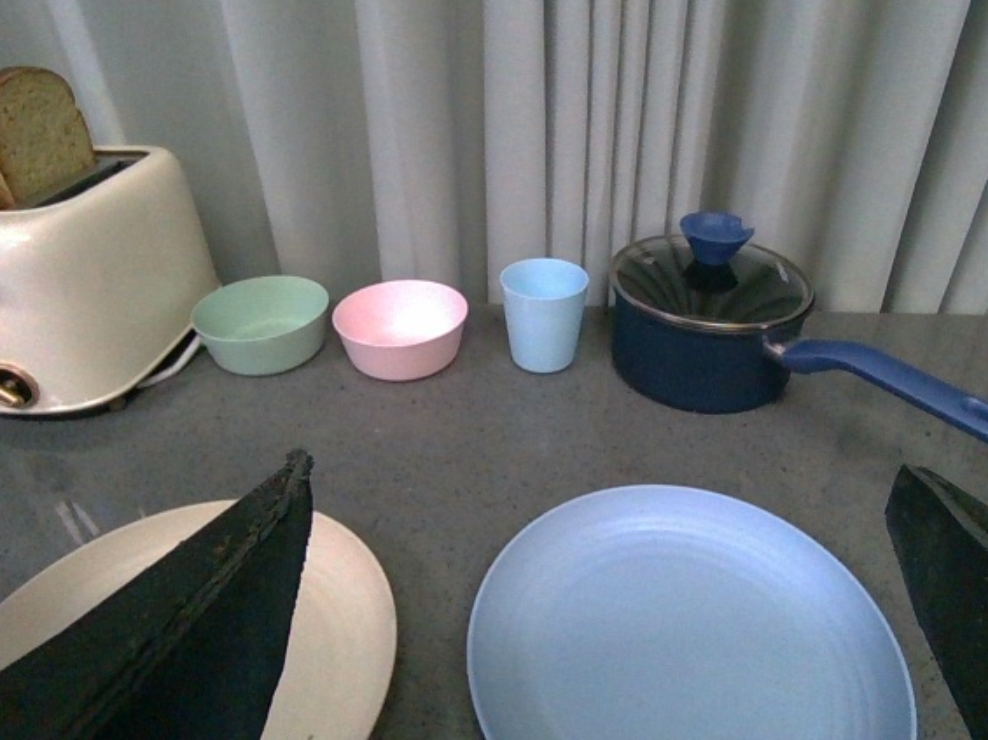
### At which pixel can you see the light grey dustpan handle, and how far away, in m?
The camera can't see the light grey dustpan handle from here.

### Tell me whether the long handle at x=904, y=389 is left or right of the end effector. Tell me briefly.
Going by the photo, right.

